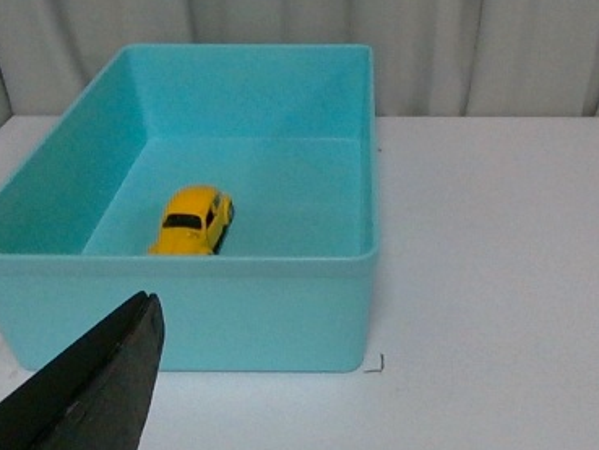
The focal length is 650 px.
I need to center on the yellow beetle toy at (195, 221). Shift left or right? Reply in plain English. In the photo, the yellow beetle toy at (195, 221) is found to the left of the gripper.
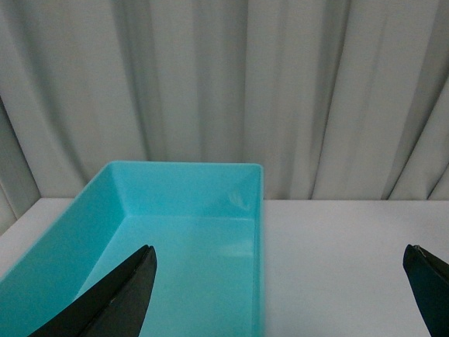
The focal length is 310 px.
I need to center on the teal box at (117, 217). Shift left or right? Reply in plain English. In the photo, the teal box at (117, 217) is found to the left of the gripper.
